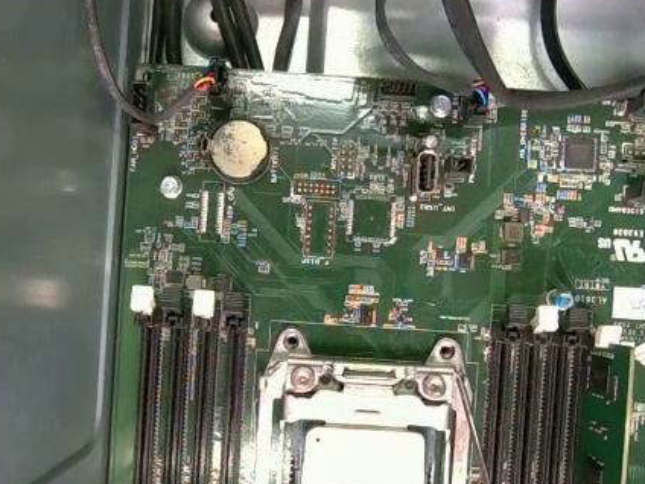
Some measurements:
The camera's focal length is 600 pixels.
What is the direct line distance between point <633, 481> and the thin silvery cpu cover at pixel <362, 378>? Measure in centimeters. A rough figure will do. 11 cm.
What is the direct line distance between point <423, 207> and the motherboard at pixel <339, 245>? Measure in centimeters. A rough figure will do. 3 cm.
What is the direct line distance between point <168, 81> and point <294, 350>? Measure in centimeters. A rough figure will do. 11 cm.
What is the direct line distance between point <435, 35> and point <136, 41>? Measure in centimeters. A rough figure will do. 11 cm.
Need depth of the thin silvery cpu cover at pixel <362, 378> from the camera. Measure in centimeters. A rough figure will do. 21 cm.
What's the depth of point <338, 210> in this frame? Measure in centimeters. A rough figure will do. 22 cm.
